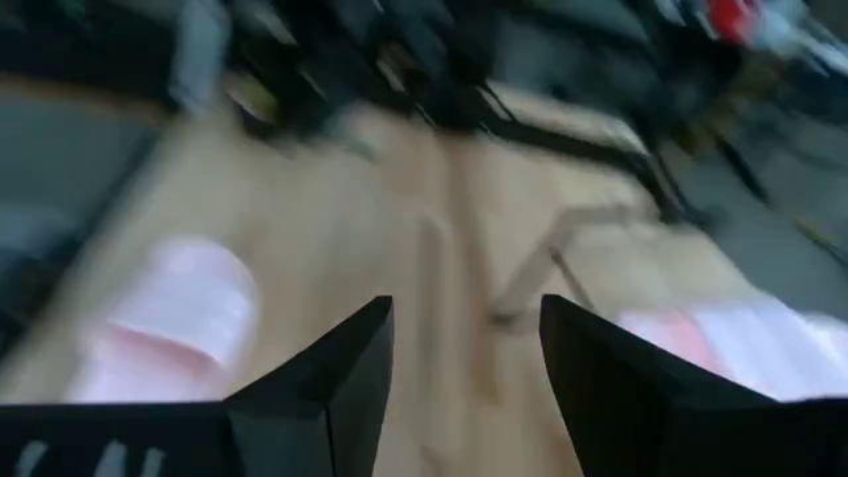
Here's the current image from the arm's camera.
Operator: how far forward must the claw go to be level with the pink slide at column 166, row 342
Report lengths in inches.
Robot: Approx. 6.8 inches.
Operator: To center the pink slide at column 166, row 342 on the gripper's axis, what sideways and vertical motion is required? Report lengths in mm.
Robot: Move 207 millimetres left and 126 millimetres down.
